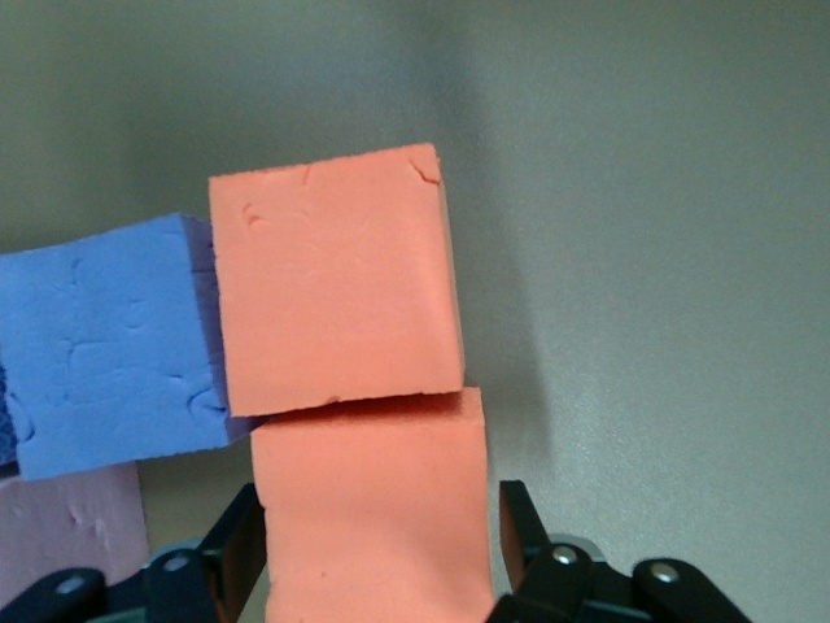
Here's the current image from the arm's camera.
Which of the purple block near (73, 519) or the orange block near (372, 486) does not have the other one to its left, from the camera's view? the purple block
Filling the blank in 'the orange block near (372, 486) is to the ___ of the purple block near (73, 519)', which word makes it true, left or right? right
